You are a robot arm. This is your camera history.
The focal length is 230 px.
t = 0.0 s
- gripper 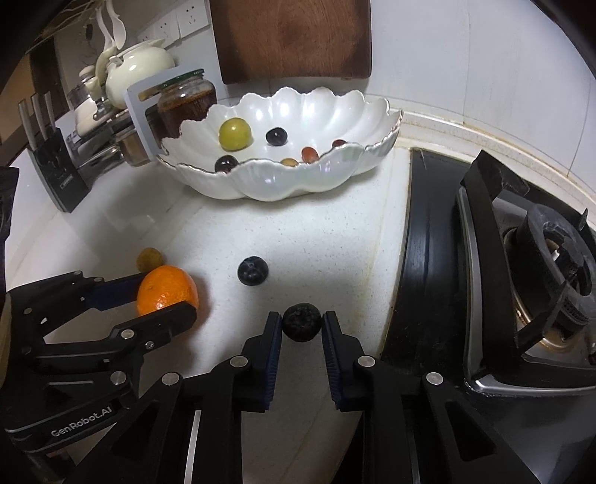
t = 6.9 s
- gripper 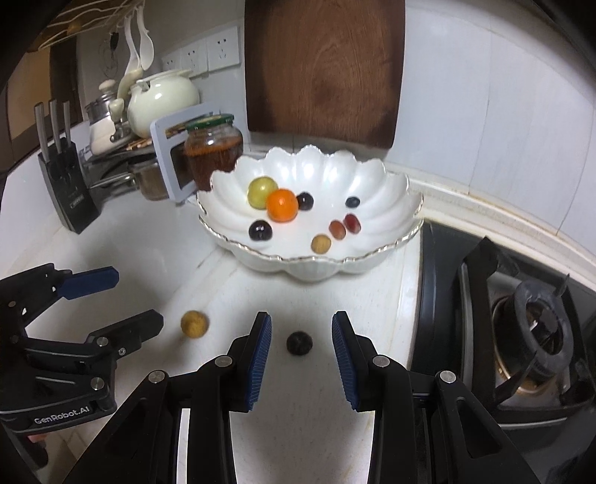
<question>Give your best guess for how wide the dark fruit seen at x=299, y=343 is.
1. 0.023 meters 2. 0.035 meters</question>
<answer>1.</answer>
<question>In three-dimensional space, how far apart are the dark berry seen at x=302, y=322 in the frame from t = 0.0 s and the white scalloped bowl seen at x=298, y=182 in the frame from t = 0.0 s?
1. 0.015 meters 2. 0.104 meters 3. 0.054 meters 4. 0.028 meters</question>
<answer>2.</answer>
